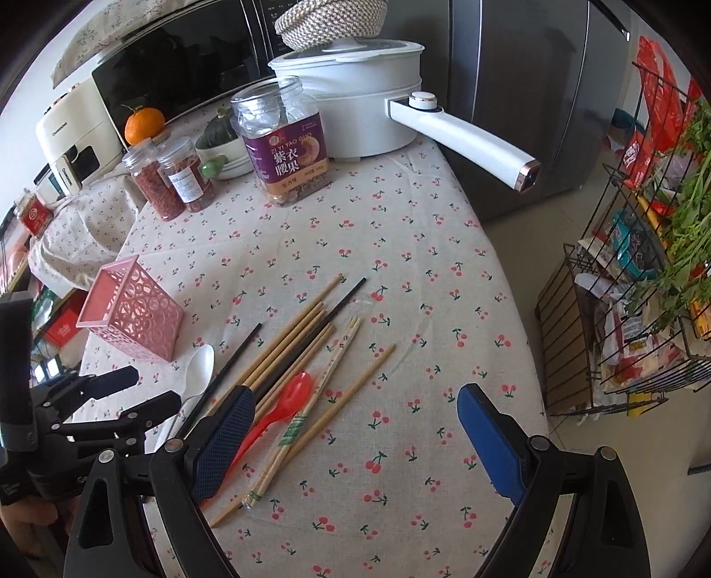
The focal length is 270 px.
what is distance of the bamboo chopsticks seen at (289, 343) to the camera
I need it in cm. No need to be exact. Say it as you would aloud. Twenty-four centimetres
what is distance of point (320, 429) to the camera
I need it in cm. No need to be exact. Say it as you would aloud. Twenty centimetres
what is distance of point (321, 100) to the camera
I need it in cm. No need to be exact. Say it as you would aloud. Twenty-seven centimetres
